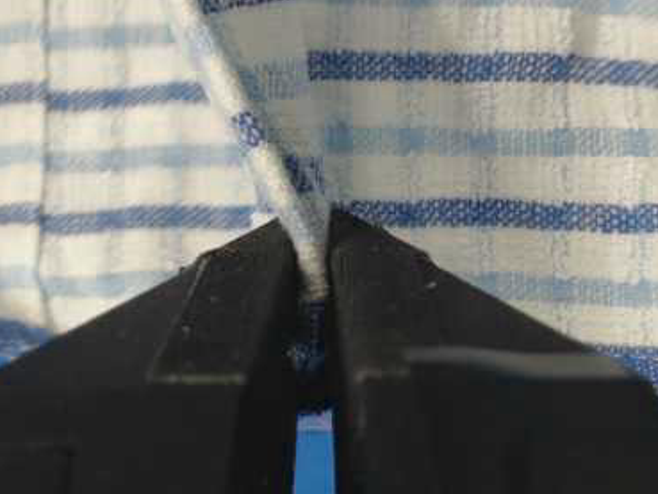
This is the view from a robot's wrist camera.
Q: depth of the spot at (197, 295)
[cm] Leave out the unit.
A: 11.4
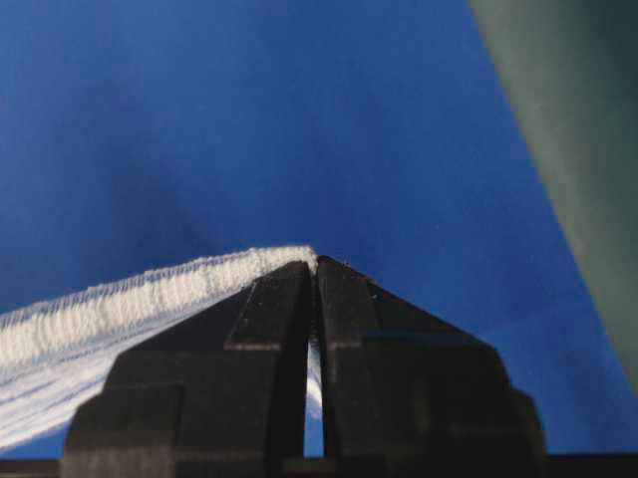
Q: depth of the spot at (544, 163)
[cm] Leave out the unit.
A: 35.4
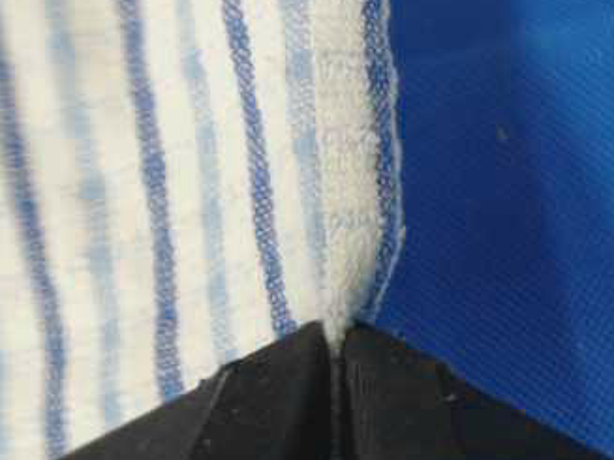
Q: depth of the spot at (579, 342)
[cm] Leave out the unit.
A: 20.6
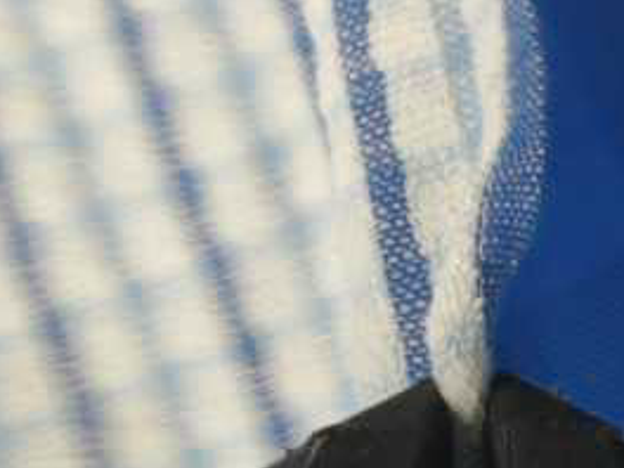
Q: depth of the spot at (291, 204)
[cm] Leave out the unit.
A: 21.2
